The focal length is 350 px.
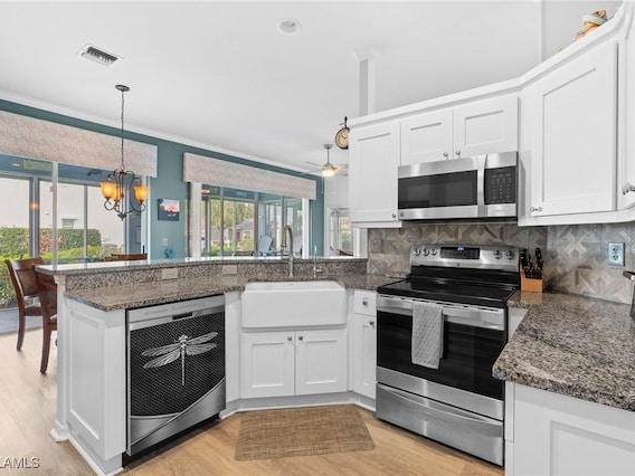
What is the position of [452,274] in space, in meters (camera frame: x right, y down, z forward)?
(0.98, 0.26, 2.52)

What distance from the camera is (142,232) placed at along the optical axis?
18.1 ft

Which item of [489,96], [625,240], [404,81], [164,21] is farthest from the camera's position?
[404,81]

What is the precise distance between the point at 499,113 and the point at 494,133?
12 centimetres

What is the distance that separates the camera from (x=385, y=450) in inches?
79.4

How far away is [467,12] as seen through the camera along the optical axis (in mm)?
2520

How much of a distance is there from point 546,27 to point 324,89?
2187 millimetres

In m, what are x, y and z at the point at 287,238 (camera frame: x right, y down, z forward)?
(-0.25, 0.00, 2.97)

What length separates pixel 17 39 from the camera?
2.94 m

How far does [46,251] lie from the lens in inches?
184

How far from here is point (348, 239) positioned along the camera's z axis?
946 centimetres

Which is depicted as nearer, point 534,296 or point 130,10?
point 534,296

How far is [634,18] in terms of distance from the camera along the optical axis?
3.98 ft

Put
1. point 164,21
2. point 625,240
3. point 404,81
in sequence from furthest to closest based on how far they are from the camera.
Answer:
point 404,81
point 164,21
point 625,240

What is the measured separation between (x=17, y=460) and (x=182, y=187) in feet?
15.0

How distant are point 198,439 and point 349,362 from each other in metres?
1.08

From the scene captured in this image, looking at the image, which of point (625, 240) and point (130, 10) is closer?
point (625, 240)

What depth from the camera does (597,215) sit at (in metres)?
1.65

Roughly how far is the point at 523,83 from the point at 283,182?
6172 mm

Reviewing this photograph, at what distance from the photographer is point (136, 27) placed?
2.73 m

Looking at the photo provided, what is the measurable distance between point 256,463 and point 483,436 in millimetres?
1252

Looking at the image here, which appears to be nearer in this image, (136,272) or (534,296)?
(534,296)

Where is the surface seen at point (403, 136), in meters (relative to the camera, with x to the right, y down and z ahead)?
(0.63, -0.75, 2.57)
